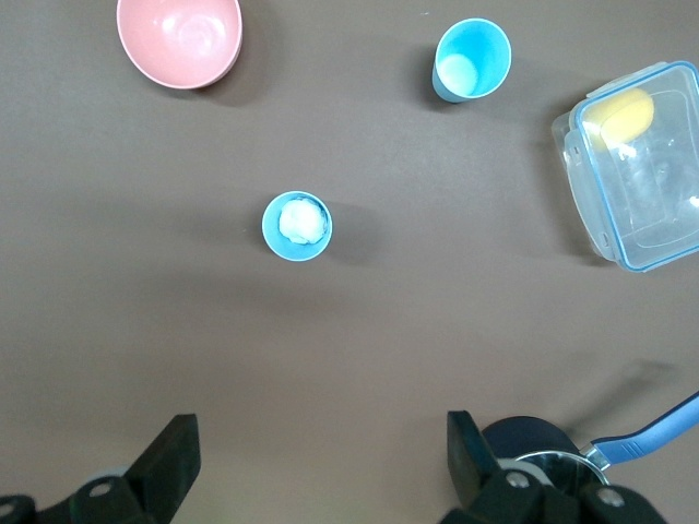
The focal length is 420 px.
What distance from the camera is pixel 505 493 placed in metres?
0.10

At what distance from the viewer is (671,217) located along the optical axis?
46.5 cm

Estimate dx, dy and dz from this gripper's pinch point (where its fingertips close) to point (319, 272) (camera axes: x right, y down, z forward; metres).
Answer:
(-0.032, -0.048, 0.393)

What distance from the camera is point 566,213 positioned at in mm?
535

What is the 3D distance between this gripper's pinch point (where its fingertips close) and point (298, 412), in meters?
0.46

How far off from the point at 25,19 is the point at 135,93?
15.0 centimetres

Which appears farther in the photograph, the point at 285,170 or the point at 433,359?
the point at 433,359

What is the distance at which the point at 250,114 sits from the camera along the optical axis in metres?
0.52

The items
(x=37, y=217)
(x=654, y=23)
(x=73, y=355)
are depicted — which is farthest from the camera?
(x=73, y=355)

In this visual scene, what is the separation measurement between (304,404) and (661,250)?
483mm

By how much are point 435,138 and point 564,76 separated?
0.554ft

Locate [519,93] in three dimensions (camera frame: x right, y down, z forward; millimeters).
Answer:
(203, -207, 509)

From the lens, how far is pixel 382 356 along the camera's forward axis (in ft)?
1.89

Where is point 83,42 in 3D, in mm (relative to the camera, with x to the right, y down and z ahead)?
(-326, -269, 507)

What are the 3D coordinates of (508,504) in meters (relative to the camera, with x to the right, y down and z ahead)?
(0.035, 0.054, 0.094)

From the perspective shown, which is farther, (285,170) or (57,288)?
(57,288)

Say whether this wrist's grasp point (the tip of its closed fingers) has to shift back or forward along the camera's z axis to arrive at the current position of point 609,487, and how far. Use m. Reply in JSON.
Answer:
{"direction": "back", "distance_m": 0.068}

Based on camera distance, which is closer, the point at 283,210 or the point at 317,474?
the point at 283,210

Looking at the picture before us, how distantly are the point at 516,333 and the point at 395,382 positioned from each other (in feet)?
0.58

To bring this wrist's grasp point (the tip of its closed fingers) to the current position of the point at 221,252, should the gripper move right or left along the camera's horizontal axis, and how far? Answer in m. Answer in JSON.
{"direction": "left", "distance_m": 0.161}

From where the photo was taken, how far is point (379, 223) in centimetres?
54.3

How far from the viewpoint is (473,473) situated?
0.12 meters

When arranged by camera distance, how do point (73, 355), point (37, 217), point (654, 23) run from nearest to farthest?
point (654, 23)
point (37, 217)
point (73, 355)

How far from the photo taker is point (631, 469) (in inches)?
23.63

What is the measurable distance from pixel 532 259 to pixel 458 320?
12.5 centimetres

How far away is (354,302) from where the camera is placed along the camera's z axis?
56.3 cm

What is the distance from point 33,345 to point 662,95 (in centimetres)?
84.5
